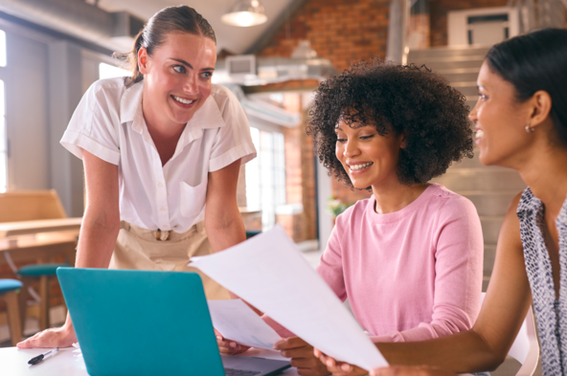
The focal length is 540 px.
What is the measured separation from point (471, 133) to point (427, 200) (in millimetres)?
313

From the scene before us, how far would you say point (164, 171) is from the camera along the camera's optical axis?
5.13 ft

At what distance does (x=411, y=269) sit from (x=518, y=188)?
110 inches

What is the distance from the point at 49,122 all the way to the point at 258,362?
497 cm

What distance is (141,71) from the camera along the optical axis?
149cm

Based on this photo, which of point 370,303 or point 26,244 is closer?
point 370,303

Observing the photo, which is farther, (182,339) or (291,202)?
(291,202)

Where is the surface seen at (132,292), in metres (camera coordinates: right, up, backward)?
(-0.22, -0.15, -0.81)

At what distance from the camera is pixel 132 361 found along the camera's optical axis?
860 mm

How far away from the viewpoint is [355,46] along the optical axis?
28.3 feet

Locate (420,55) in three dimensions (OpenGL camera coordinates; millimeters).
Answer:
(1548, 1499, -6052)

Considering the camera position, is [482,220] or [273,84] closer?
[482,220]

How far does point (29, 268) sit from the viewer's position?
3896 mm

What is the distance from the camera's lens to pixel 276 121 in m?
9.95

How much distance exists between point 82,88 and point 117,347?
5.06 m

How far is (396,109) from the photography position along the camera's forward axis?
135cm

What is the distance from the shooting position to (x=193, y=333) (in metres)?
0.79

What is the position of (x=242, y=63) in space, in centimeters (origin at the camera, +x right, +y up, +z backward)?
(-50, 154, -674)

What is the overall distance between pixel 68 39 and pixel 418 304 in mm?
5117

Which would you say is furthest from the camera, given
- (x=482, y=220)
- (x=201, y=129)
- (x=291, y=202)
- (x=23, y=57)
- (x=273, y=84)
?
(x=291, y=202)

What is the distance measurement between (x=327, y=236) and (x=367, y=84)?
28.2 ft

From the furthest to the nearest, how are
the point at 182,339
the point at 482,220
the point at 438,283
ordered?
the point at 482,220 > the point at 438,283 > the point at 182,339

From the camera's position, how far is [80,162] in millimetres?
5446
